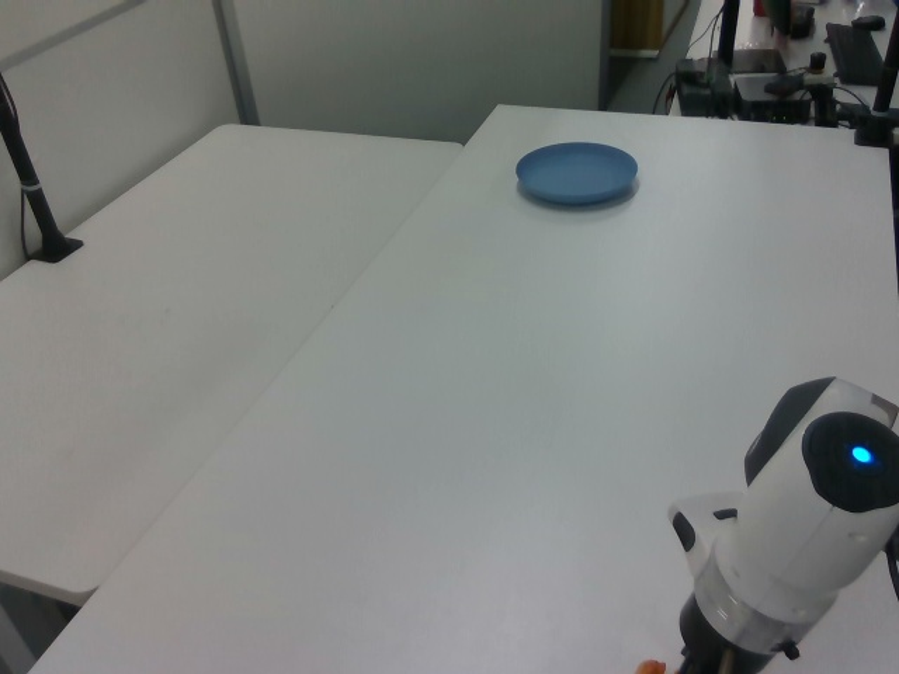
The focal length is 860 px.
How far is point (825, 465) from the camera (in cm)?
51.9
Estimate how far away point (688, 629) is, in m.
0.660
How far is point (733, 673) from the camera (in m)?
0.644
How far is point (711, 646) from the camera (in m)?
0.639
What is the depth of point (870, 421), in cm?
54.0
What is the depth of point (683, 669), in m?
0.690
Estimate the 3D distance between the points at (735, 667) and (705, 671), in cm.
2.6
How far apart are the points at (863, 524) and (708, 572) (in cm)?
13.7
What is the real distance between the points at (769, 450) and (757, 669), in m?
0.174
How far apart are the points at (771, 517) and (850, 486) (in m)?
0.054
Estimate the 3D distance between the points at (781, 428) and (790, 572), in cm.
10.2
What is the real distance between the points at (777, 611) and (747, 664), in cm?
8.2
